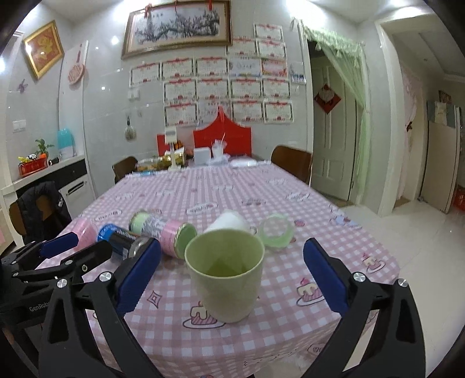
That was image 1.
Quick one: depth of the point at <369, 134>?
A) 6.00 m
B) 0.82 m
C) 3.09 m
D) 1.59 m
D) 1.59 m
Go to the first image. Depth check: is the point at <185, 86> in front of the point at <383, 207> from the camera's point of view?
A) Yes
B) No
A) Yes
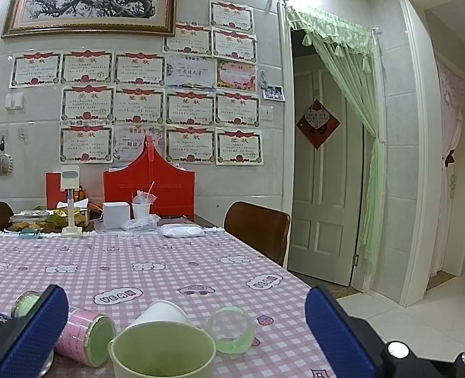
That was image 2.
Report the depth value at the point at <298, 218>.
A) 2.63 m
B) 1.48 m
A) 2.63 m
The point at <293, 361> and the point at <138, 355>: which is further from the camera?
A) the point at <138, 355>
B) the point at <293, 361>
B) the point at <293, 361>
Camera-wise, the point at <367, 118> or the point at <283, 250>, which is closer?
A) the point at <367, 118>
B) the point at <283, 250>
B) the point at <283, 250>
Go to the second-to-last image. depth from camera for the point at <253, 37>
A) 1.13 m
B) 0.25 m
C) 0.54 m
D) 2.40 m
A) 1.13 m
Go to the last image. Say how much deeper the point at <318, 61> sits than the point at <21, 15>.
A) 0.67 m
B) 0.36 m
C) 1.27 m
C) 1.27 m
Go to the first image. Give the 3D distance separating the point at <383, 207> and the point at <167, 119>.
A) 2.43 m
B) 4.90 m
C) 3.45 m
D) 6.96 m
A) 2.43 m
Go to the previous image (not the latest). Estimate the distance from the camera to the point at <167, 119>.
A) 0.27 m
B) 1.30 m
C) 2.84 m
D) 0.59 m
B) 1.30 m
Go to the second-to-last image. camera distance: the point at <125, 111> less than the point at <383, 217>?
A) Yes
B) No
A) Yes
